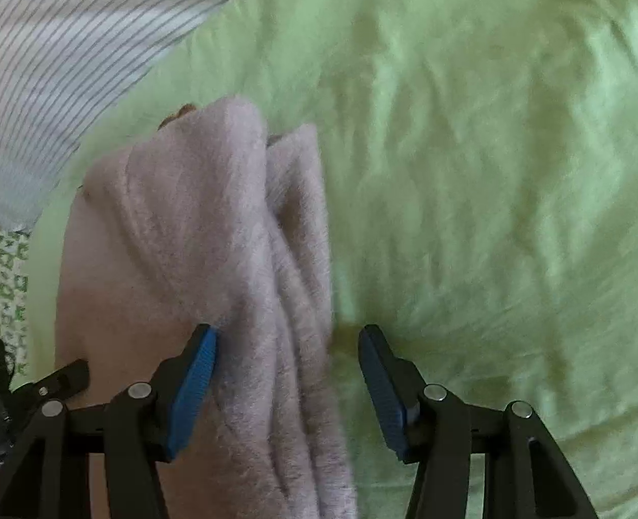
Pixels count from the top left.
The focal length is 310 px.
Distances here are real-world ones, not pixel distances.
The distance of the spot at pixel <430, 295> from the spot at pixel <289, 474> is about 9 centimeters.
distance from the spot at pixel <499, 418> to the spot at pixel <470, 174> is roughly 8 centimeters
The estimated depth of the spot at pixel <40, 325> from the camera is 35 centimeters.
